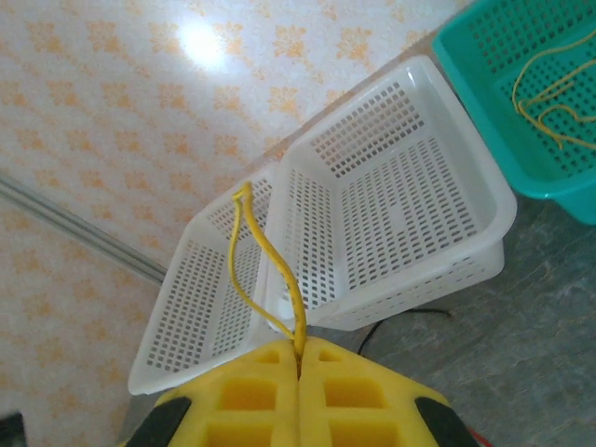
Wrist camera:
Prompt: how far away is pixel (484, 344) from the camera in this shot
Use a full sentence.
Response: The distance between the lens and pixel (484, 344) is 33.0 centimetres.

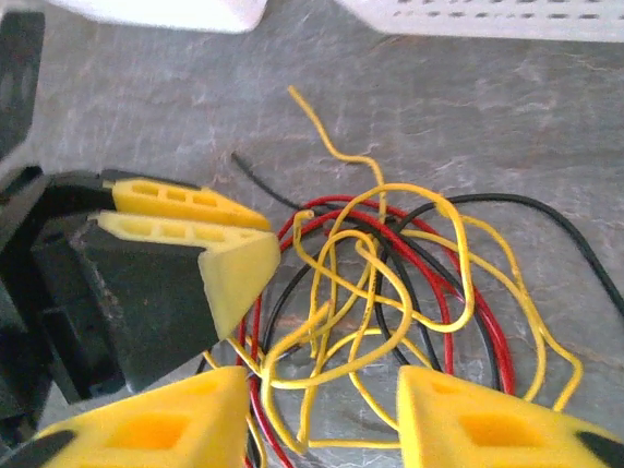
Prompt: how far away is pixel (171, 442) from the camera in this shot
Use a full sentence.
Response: The distance between the lens and pixel (171, 442) is 7.3 centimetres.

